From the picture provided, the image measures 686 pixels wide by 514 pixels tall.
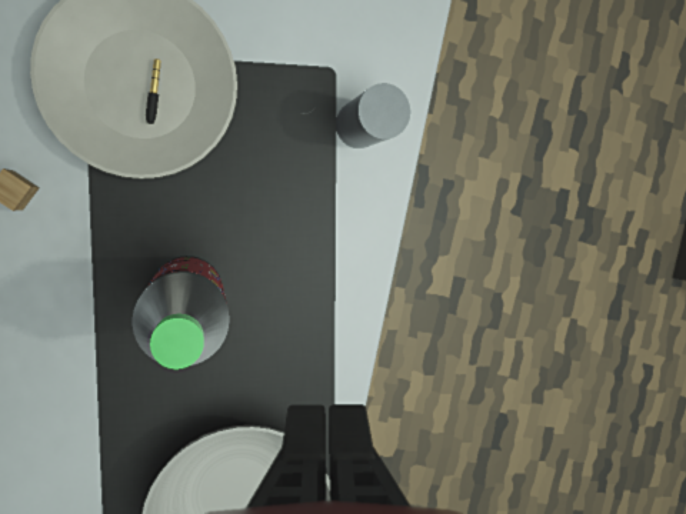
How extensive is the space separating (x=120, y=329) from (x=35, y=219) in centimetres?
12.3

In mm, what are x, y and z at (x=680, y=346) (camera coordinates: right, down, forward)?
(967, 256, 1513)

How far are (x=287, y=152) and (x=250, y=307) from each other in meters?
0.16

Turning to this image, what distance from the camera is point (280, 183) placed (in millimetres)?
495

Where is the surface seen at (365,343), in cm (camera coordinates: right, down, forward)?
(2.3, 9.0, 53.5)

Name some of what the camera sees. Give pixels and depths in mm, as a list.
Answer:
- cylinder (373,116): 434 mm
- cube (12,190): 413 mm
- bottle (183,301): 323 mm
- plug (153,93): 445 mm
- bowl (216,471): 502 mm
- plate (115,83): 444 mm

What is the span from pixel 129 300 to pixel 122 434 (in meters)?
0.13

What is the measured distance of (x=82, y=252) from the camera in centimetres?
45.4

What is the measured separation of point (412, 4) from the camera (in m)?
0.51

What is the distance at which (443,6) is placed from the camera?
0.52m

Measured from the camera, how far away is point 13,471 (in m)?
0.46

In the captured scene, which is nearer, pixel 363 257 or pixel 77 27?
pixel 77 27

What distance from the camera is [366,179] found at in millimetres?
518

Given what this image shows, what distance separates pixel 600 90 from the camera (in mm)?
1361

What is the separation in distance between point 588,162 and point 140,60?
1.24m

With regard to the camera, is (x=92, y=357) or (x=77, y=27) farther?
(x=92, y=357)

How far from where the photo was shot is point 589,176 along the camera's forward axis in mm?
1377
